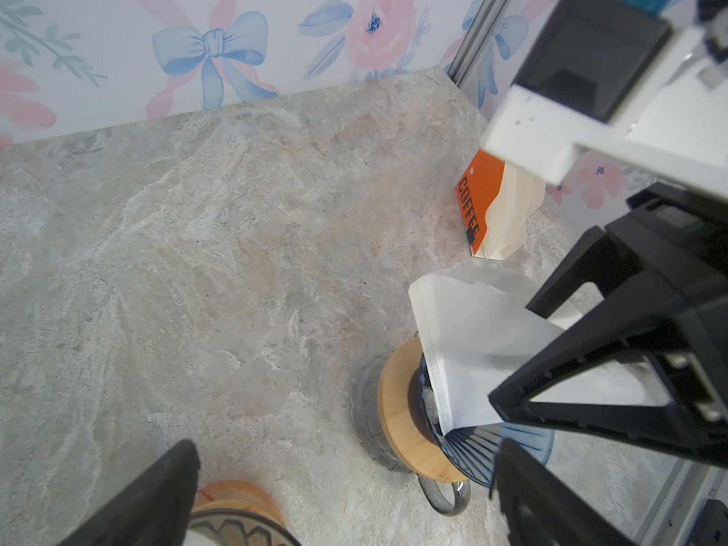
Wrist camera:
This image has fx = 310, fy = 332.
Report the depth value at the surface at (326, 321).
13.9 in
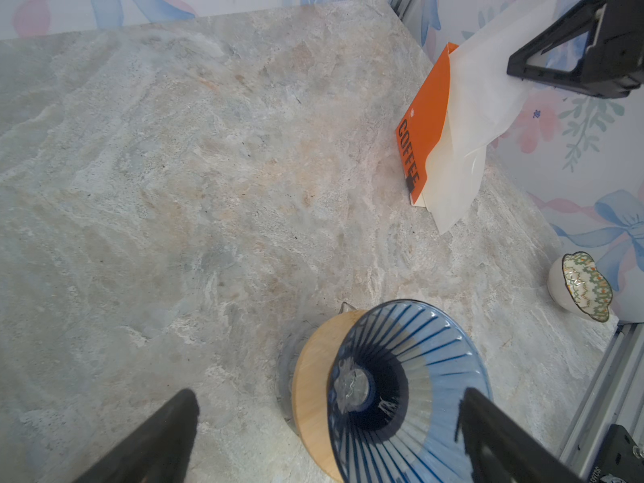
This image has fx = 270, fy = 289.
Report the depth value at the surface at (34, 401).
8.3 in
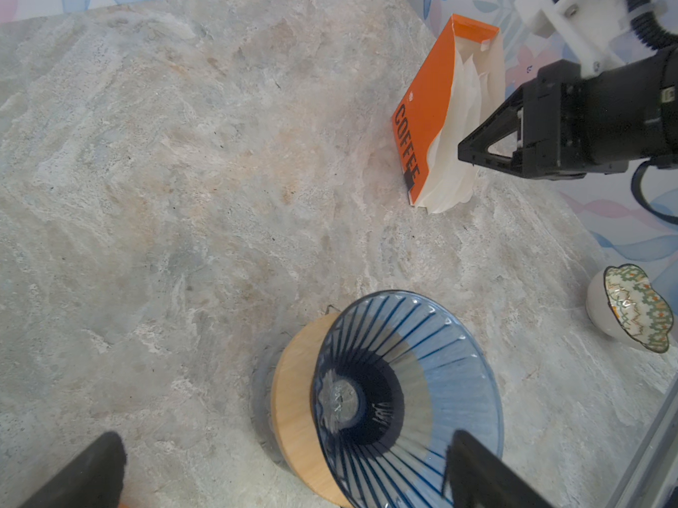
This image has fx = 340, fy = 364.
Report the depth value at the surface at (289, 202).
14.1 in
